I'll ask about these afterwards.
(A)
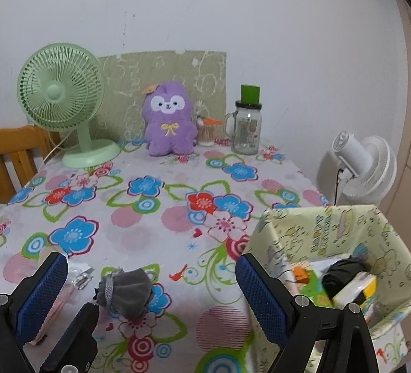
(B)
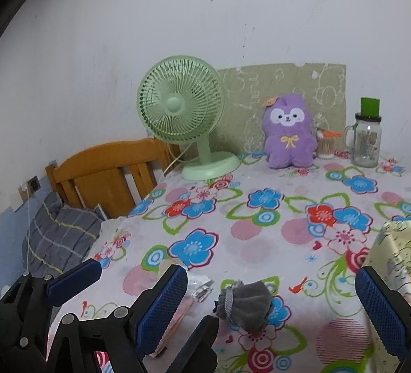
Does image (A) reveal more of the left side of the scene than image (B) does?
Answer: No
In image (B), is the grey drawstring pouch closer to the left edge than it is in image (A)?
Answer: No
